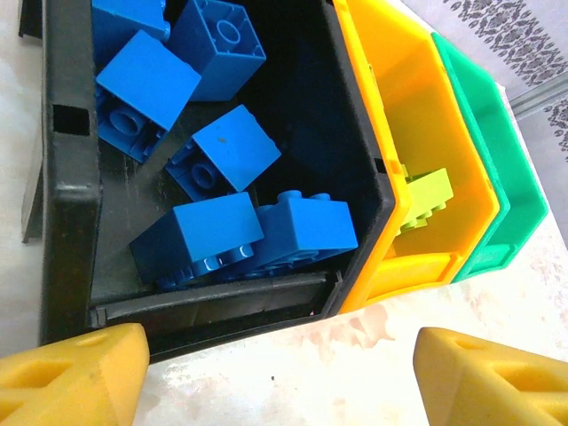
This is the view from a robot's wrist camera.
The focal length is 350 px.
Q: Which is nearer to the camera, would you say: the surface at (244,130) or the black bin at (67,177)?
A: The black bin at (67,177) is in front.
Q: Determine whether the surface at (358,212) or the surface at (201,124) is closer to the camera.
A: Pretty sure it's the surface at (358,212).
Q: What's the depth of the lime green lego at (424,197) in this frame?
A: About 197 millimeters from the camera.
Q: What distance is the orange-yellow bin at (382,107) from the camera at?
A: Around 158 millimeters.
Q: checking depth order, the surface at (82,93) or the surface at (456,153) nearer the camera?
A: The surface at (82,93) is nearer.
Q: I need to know which is nearer the camera, the surface at (401,151) or the surface at (82,116).
A: The surface at (82,116), it seems.
